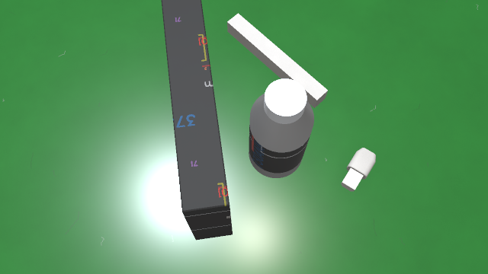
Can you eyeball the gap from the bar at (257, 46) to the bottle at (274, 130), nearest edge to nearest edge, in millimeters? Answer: 35
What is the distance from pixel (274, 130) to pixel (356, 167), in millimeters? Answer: 107
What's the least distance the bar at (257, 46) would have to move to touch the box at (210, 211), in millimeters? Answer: 35
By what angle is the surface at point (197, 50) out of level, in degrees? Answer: 0
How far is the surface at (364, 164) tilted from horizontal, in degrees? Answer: 1
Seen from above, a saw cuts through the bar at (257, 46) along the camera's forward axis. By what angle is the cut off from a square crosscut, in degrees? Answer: 46
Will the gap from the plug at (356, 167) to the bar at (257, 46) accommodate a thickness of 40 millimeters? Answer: yes
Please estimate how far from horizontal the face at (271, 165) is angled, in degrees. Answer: 90
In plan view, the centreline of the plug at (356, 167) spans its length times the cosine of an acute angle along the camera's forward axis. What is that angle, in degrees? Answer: 33
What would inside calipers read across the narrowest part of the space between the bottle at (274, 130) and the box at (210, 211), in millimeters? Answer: 25
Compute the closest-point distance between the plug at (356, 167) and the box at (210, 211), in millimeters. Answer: 101
